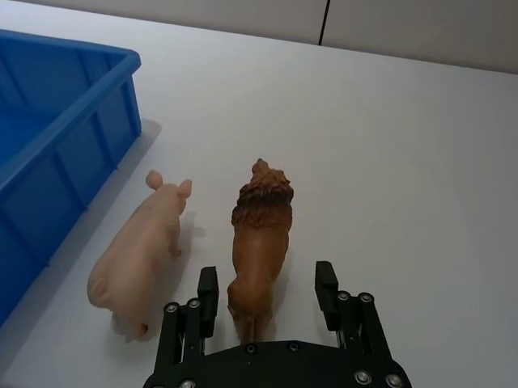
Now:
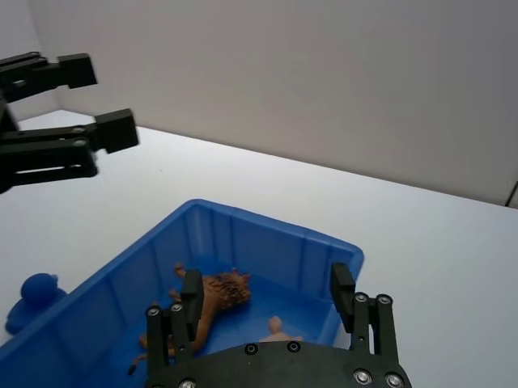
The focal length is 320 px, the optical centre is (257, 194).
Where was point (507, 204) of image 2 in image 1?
[317, 41]
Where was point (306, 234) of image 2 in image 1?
[82, 46]
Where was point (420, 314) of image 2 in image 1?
[219, 123]
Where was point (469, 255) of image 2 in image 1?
[273, 79]
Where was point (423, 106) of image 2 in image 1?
out of view
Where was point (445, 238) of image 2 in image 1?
[257, 69]
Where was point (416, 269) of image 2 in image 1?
[224, 93]
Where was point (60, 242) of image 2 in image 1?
out of view
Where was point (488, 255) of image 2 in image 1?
[290, 77]
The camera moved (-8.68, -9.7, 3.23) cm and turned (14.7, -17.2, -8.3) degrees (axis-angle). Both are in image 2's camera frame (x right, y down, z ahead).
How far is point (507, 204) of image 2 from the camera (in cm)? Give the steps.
Same point in image 1: (317, 41)
Lens distortion: small
Without the rotation = (317, 41) rotated by (-14.7, 17.2, 8.3) degrees = (433, 139)
Disparity in x = 433 − 507 = -74 px
Pixels from centre = 433 − 257 = 176 px
Depth = (focal length × move right − pixels from centre × move ahead) / disparity = (320 × (-8.68) − 176 × 3.23) / (-74) = (-2777.6 − 568.48) / (-74) = -3346.08 / (-74) = 45.2 cm
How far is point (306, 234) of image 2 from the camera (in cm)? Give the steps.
Same point in image 1: (82, 46)
Lens distortion: small
Without the rotation = (82, 46) rotated by (-14.7, 17.2, 8.3) degrees = (214, 133)
Disparity in y = 133 − 234 = -101 px
Pixels from centre = 133 − 194 = -61 px
Depth = (focal length × move down − pixels from centre × move ahead) / disparity = (320 × (-9.7) − (-61) × 3.23) / (-101) = (-3104 − (-197.03)) / (-101) = -2906.97 / (-101) = 28.8 cm
